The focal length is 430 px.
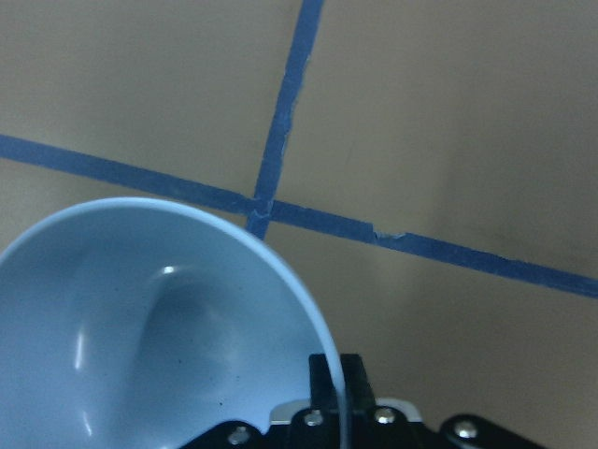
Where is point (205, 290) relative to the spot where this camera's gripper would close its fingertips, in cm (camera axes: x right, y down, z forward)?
(-5.6, -2.8, 3.6)

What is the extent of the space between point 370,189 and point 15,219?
18.2 centimetres

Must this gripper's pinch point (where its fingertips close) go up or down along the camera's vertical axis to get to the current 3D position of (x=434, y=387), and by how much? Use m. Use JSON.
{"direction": "down", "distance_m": 0.034}

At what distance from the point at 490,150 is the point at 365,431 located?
0.598ft

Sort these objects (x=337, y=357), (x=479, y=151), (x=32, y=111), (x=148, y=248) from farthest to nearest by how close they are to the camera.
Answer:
1. (x=479, y=151)
2. (x=32, y=111)
3. (x=148, y=248)
4. (x=337, y=357)

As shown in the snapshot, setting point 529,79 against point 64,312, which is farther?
point 529,79

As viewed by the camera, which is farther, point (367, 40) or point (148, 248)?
point (367, 40)

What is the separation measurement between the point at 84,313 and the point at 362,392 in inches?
5.01

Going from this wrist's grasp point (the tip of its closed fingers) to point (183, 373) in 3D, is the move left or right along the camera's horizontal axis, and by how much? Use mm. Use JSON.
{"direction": "left", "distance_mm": 67}

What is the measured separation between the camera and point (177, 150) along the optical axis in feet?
0.74

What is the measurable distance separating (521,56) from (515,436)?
213 mm

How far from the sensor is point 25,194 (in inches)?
8.48

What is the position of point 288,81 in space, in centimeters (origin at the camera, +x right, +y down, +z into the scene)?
(-0.8, -7.5, 23.0)

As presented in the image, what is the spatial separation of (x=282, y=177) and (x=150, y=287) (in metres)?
0.09

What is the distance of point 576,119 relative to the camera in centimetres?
25.0

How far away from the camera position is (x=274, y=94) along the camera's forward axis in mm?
230

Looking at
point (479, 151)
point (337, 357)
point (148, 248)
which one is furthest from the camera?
point (479, 151)

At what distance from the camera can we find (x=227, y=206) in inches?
8.93

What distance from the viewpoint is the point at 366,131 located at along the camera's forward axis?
23.5 cm

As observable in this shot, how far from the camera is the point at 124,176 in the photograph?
0.724ft

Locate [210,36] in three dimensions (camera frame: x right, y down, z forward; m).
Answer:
(-0.048, -0.098, 0.225)

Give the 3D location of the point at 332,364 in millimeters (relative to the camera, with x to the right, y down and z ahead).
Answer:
(10, 48, 146)

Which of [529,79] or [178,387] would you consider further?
[529,79]

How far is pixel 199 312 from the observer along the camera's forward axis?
198mm

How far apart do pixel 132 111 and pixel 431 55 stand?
164mm

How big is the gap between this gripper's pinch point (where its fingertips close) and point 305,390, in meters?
0.03

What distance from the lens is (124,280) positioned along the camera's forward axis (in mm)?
190
